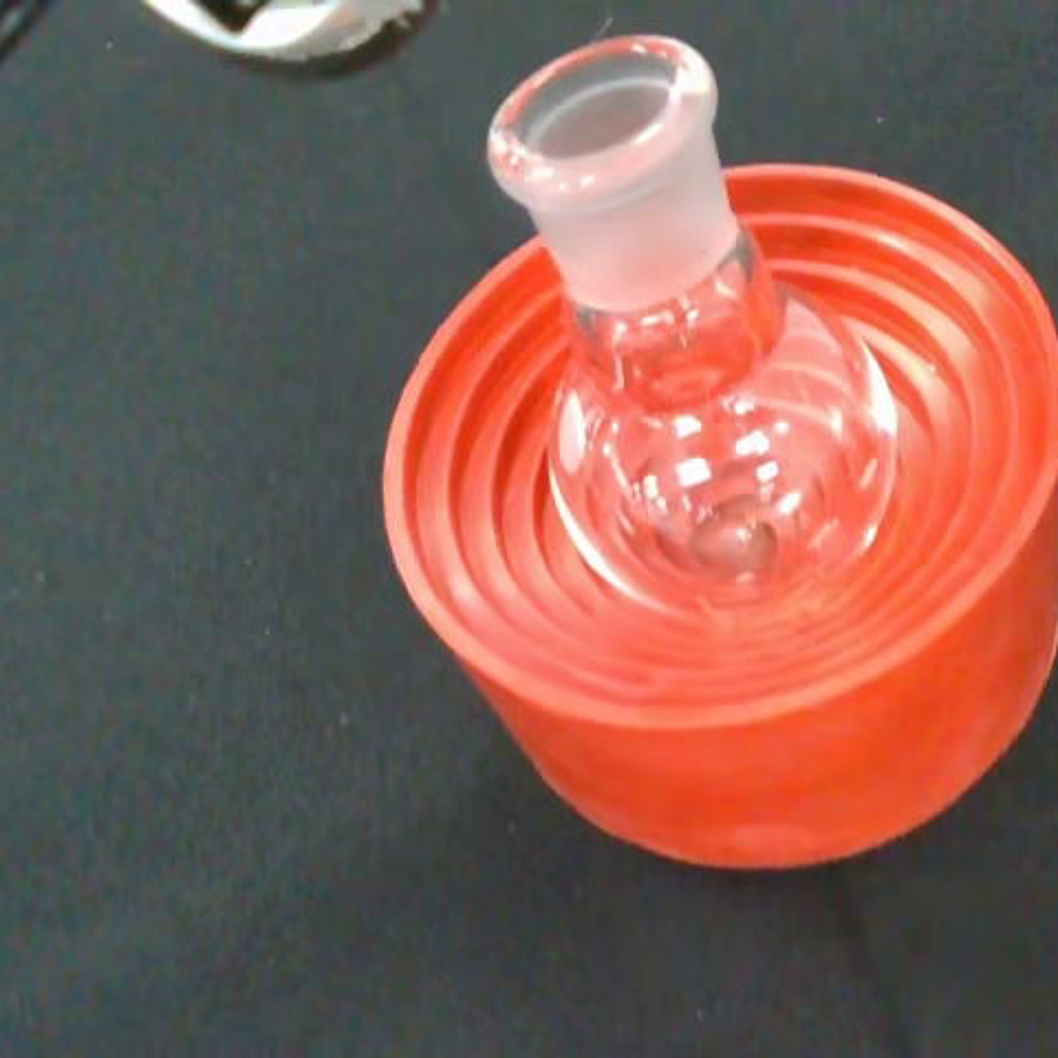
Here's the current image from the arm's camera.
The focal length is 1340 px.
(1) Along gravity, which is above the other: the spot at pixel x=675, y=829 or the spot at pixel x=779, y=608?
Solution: spot at pixel x=779, y=608
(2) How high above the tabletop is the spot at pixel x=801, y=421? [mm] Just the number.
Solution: 54
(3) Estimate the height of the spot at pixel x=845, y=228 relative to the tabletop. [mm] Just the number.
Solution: 51
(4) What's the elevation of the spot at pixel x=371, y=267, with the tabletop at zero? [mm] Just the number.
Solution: 0
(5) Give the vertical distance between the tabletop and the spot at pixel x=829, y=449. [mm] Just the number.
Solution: 50
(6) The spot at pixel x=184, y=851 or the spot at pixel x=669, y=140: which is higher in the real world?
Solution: spot at pixel x=669, y=140
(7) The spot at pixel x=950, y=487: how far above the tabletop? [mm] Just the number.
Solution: 42
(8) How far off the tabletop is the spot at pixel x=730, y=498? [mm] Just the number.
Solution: 50
